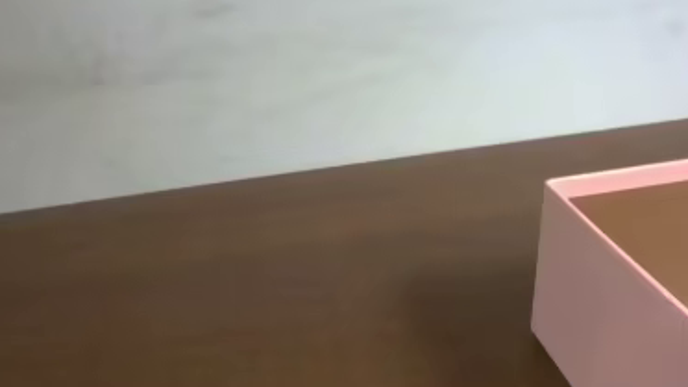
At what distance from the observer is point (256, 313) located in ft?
1.359

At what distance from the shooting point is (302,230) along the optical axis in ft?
1.701

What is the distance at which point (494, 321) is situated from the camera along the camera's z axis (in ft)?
1.273

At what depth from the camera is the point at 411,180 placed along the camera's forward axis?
590 mm

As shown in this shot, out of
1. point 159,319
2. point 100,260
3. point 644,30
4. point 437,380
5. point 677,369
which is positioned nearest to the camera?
point 677,369

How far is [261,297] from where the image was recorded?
1.420ft

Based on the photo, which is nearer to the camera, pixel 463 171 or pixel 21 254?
pixel 21 254

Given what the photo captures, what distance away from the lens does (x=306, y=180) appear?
611mm

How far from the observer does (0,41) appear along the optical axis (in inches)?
21.38

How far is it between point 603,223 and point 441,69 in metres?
0.306

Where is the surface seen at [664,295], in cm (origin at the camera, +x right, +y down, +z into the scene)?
(12.8, 4.1, 24.4)

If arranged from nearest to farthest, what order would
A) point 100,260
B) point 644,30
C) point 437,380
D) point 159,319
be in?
point 437,380
point 159,319
point 100,260
point 644,30

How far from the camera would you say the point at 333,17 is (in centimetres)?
58.0

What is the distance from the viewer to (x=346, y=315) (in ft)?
1.326

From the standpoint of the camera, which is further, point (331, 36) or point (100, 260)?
point (331, 36)

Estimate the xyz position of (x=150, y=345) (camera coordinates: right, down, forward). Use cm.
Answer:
(-13.1, 10.3, 39.3)

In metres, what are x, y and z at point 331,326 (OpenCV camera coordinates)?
(-0.008, 0.089, 0.395)

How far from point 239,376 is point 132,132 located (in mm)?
327

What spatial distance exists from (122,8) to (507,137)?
1.326 ft

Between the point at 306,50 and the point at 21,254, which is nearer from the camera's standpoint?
the point at 21,254

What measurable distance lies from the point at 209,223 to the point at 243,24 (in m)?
0.187

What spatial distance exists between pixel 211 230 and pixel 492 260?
243mm

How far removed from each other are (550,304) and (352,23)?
0.345 metres
